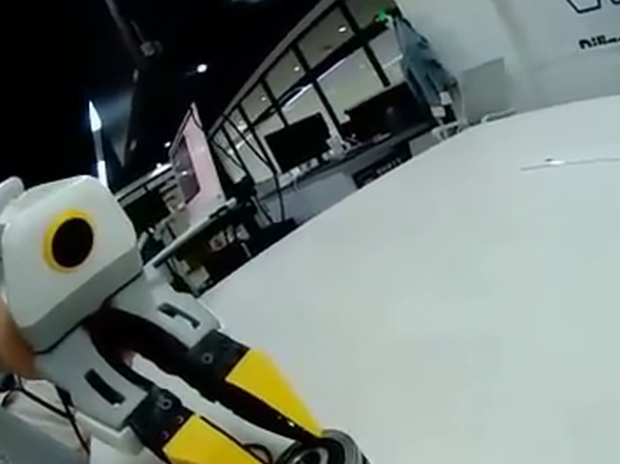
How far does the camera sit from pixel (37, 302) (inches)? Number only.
4.4
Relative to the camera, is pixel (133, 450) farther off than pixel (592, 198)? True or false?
False
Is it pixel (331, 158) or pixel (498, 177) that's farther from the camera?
pixel (331, 158)
